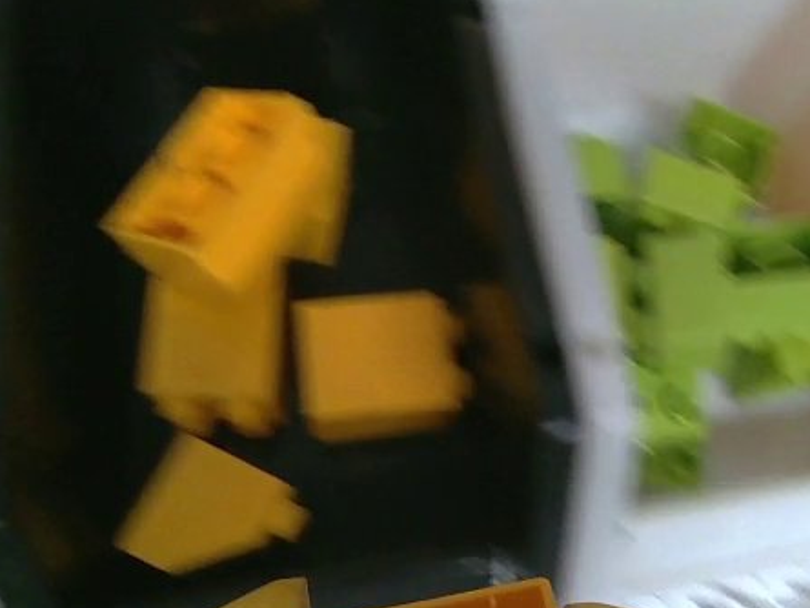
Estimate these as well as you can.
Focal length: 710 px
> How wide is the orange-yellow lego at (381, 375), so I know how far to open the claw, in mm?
Just about 42 mm.
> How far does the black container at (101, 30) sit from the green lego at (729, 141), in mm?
About 192 mm, straight-line.
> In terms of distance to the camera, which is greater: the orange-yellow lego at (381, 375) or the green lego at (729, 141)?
The green lego is further away.
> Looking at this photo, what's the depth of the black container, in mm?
About 185 mm.
